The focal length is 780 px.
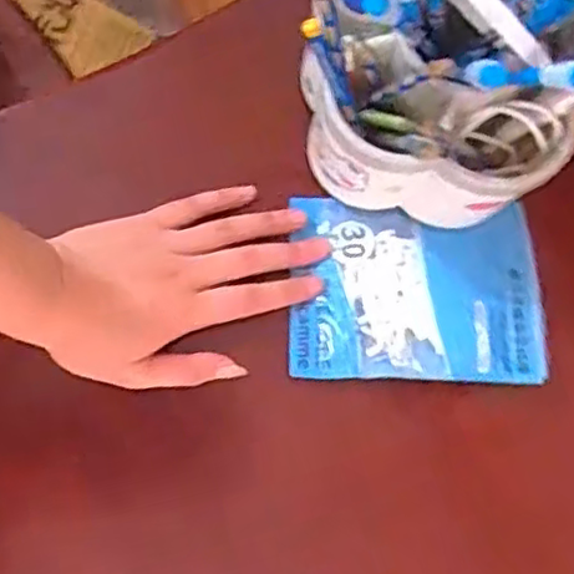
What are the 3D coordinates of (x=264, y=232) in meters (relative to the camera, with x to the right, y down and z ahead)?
(-0.014, -0.034, 0.476)

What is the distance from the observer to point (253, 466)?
478 millimetres

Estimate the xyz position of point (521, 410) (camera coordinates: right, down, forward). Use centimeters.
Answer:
(13.3, 7.0, 46.4)

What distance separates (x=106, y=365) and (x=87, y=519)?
10.9 centimetres

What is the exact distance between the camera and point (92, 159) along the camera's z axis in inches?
29.87

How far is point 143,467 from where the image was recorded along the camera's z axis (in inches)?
18.61

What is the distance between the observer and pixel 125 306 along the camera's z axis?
1.391 feet

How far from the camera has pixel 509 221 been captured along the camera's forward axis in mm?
478

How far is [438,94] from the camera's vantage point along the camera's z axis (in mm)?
384

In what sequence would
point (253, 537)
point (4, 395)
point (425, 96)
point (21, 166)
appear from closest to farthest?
point (425, 96) < point (4, 395) < point (253, 537) < point (21, 166)

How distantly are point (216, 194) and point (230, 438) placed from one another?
0.484ft

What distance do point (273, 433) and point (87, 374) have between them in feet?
0.380

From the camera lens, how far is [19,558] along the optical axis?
476 mm

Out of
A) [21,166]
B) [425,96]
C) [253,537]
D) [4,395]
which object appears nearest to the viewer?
[425,96]

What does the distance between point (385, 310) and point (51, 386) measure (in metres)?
0.198

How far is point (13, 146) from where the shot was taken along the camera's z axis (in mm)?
711

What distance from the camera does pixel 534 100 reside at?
39.9cm

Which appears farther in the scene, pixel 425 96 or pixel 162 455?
pixel 162 455

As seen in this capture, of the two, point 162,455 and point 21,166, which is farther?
point 21,166

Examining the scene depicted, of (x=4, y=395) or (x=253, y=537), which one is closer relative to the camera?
(x=4, y=395)

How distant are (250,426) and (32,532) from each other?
15.0cm

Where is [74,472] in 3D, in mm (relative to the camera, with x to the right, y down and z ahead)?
(-129, 112, 467)

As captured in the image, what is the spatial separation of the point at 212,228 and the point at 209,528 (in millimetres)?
187
